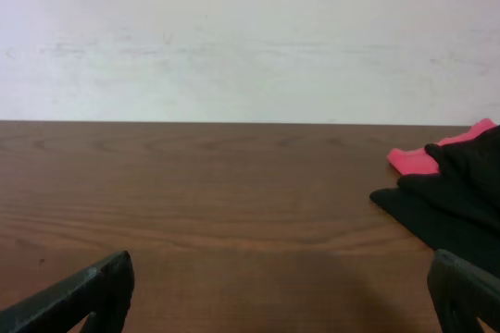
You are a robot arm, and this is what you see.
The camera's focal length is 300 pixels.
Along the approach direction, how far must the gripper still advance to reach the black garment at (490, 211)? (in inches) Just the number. 9.5
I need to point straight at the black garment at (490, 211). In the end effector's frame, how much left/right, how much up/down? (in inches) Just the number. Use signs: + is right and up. 10.2, -5.3
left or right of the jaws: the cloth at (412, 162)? right
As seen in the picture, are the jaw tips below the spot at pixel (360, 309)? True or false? false
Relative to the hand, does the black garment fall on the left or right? right
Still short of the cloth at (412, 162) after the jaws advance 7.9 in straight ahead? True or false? true
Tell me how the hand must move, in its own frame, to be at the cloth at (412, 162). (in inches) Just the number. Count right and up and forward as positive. 8.1, -4.7, 14.0
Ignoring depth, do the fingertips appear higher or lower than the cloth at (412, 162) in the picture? lower
